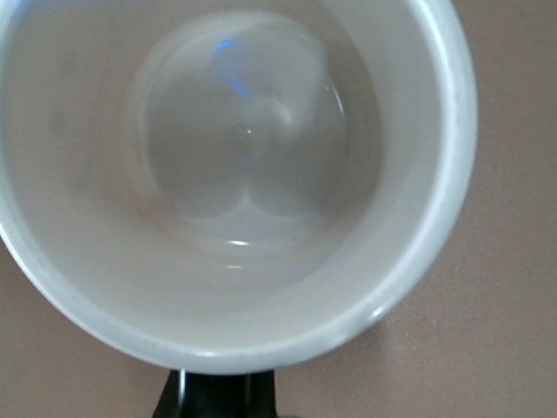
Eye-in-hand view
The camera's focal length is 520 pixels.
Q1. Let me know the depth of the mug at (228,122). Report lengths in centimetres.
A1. Looks like 18.2 cm.

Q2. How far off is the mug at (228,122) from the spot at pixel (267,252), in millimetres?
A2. 48 mm or so.

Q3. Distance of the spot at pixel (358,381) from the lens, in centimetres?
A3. I'd estimate 19.0 cm.

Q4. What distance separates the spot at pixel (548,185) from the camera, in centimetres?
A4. Close to 18.1 cm.

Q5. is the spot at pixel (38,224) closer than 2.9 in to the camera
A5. no

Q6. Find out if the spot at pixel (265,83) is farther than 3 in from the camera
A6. yes

